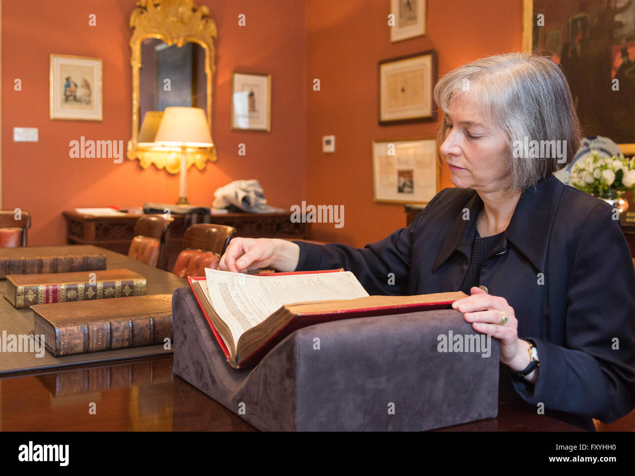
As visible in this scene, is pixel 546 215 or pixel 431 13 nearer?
pixel 546 215

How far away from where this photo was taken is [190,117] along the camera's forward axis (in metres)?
4.93

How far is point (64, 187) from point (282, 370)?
4916mm

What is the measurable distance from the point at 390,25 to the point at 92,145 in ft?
8.75

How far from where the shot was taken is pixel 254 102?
5.90 m

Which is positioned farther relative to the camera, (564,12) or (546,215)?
(564,12)

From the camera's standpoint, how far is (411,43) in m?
4.90

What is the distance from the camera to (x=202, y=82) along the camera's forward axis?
564cm

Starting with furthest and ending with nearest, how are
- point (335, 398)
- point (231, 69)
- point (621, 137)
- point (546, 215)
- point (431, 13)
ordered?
point (231, 69) → point (431, 13) → point (621, 137) → point (546, 215) → point (335, 398)

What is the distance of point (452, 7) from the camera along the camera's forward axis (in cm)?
456

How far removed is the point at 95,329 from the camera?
1.17 meters

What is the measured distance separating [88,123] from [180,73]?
913 millimetres

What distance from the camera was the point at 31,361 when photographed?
3.64 feet

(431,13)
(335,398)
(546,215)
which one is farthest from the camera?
(431,13)

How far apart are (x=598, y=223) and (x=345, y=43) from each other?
15.8ft

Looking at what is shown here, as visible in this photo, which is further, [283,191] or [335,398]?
[283,191]

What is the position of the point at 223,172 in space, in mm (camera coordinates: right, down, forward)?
(-876, -614, 5820)

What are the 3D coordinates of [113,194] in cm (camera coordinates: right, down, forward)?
(-174, -37, 535)

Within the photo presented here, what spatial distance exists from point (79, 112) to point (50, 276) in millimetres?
3807

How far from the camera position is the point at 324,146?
19.5 ft

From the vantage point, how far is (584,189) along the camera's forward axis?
3069 millimetres

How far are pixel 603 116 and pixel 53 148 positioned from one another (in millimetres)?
4078

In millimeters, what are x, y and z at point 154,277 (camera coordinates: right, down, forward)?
(-564, 135, 2166)
